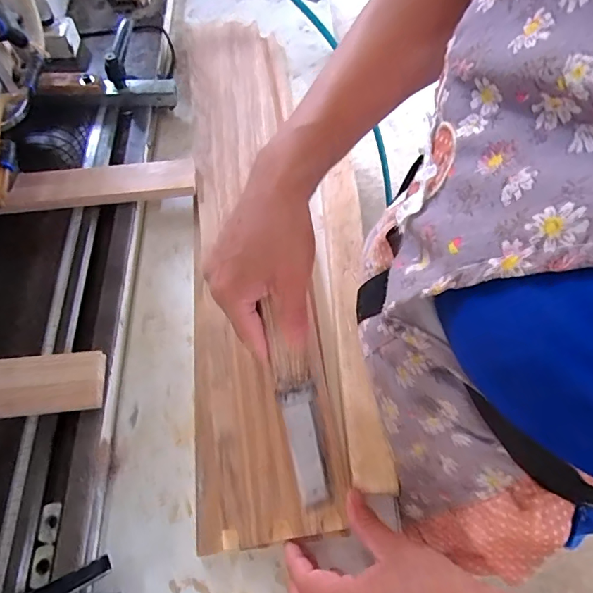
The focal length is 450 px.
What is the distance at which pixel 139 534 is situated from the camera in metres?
0.367

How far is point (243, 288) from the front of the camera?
298 mm

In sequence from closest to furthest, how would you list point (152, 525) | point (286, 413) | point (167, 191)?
1. point (286, 413)
2. point (152, 525)
3. point (167, 191)

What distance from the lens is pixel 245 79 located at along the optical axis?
0.580m

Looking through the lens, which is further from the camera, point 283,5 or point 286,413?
point 283,5

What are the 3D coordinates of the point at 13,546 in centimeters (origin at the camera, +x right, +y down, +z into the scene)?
(-21.4, 18.9, 34.3)

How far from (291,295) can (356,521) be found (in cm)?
18.3

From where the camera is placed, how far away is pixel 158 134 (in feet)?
1.833

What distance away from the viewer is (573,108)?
0.560 feet

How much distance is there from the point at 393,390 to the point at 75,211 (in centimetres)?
37.7

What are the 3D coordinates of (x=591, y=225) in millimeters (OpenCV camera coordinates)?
(102, -25, 157)

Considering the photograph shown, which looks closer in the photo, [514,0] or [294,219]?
[514,0]

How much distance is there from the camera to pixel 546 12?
0.603 feet

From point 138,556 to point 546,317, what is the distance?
13.88 inches

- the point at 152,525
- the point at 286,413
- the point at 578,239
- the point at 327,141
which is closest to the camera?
the point at 578,239

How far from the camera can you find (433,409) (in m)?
0.318

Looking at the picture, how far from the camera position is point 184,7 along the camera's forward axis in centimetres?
70.1

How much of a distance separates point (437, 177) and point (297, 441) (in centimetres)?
21.3

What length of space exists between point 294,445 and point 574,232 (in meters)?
0.245

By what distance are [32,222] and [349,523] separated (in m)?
0.429

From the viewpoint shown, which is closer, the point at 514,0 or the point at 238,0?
the point at 514,0

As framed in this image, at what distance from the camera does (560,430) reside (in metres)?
0.185

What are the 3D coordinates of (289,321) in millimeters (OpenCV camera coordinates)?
(-5, 17, 314)
